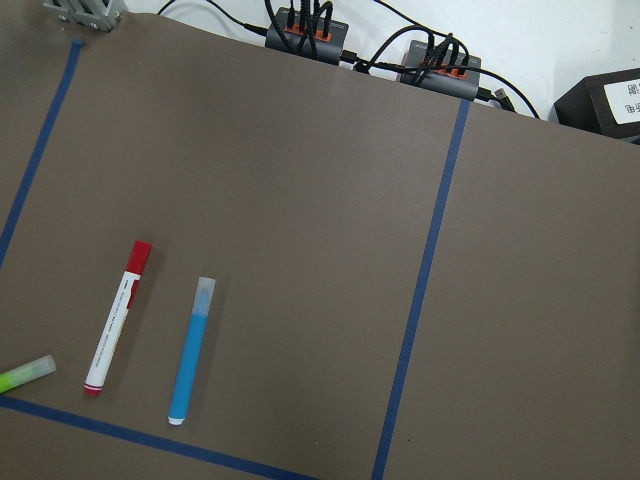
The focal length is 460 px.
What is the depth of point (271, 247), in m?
0.451
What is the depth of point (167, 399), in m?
0.423
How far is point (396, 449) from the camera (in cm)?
42.5
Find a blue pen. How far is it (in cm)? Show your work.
Pixel: (189, 365)
Endpoints: (174, 425), (208, 278)
Apparent size = sqrt((208 - 174)^2 + (425 - 278)^2) = 151 px
Physical size ≈ 13.4 cm
Depth = focal length * physical size / apparent size = 460 * 13.4 / 151 = 40.8 cm
